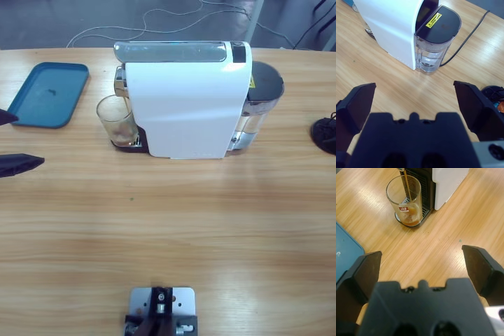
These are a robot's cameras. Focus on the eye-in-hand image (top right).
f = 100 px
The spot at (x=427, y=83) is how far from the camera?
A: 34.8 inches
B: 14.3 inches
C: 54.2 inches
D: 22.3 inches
B
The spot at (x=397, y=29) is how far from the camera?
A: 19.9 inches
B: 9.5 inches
B
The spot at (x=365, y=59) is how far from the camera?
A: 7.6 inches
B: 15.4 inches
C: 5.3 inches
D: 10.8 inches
B
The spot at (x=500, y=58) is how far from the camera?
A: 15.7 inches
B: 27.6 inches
A
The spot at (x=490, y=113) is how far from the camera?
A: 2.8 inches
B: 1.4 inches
A
